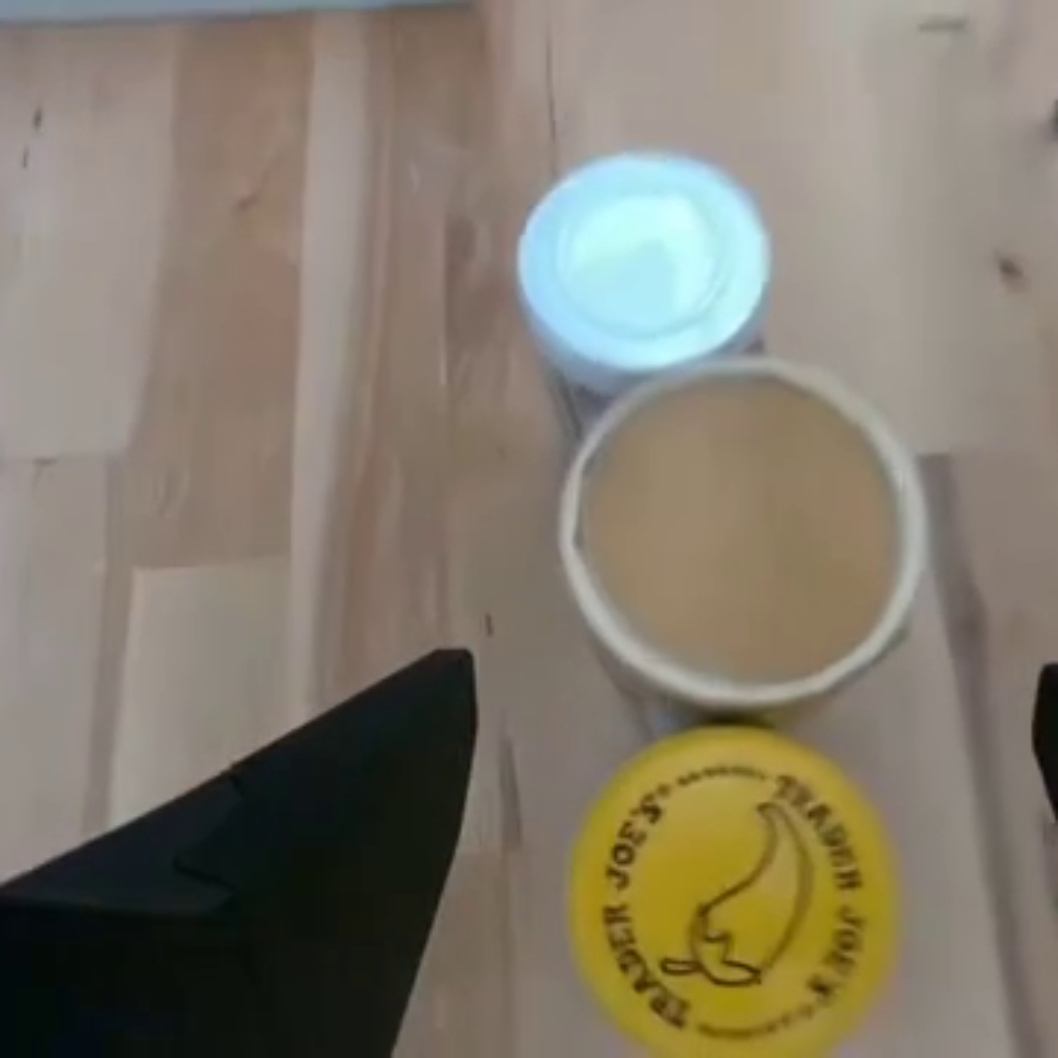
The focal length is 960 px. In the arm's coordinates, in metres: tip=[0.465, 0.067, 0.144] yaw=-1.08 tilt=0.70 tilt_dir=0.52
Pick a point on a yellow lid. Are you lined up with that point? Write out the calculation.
Yellow lid: pixel (730, 871)
Going straight down, the gripper lands at: (749, 743)
Gap right in the picture ≈ -0.003 m
Gap up in the picture ≈ -0.018 m
Picture right, in the arm's axes = (cos(yaw), sin(yaw)) = (cos(-1.08), sin(-1.08)) = (0.471, -0.882)
Picture up, in the arm's axes = (-sin(yaw), cos(yaw)) = (0.882, 0.471)
Move = gap right × picture right + gap up × picture up = -0.003 × (0.471, -0.882) + (-0.018) × (0.882, 0.471) = (-0.017, -0.006) m
New position = tip + move = (0.465, 0.067) + (-0.017, -0.006) = (0.448, 0.061) m
Length of the move = √((-0.017)² + (-0.006)²) = 0.018 m
Lined up (within 0.02 m)? 0.018 < 0.02, so yes
